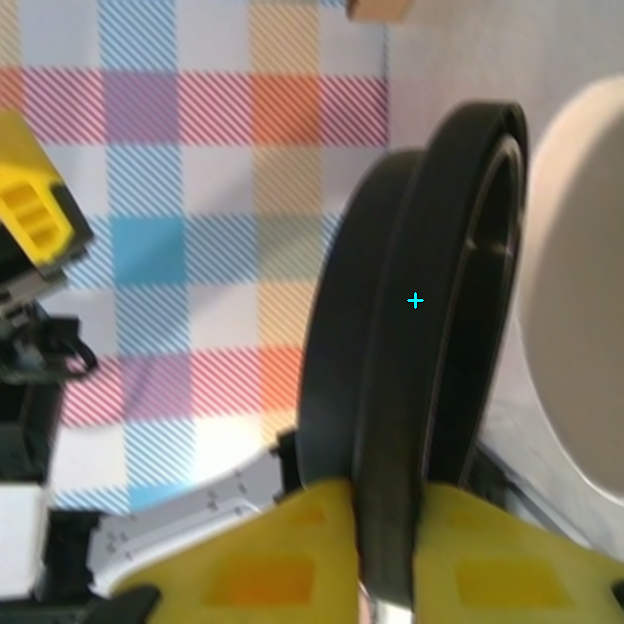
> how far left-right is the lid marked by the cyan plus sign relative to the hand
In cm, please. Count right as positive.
0.4
